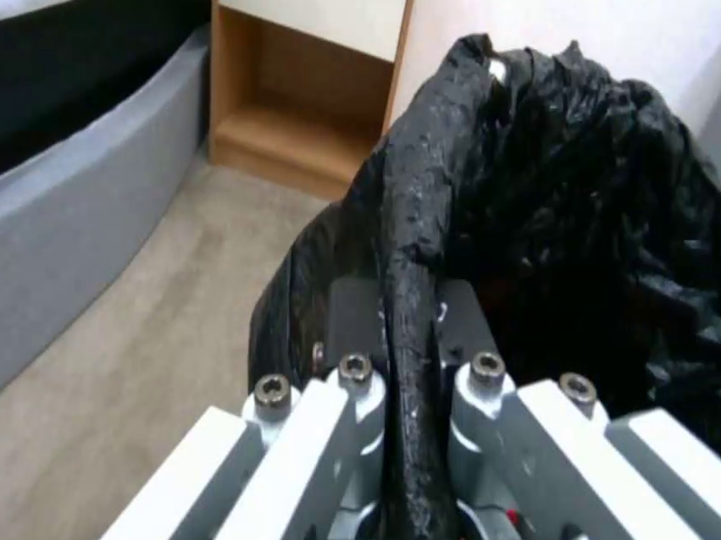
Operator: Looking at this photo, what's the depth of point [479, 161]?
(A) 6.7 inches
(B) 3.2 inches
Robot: A
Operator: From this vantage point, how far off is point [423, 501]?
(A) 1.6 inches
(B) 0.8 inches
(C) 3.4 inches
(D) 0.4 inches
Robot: C
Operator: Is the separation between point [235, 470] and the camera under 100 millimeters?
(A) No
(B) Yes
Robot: B
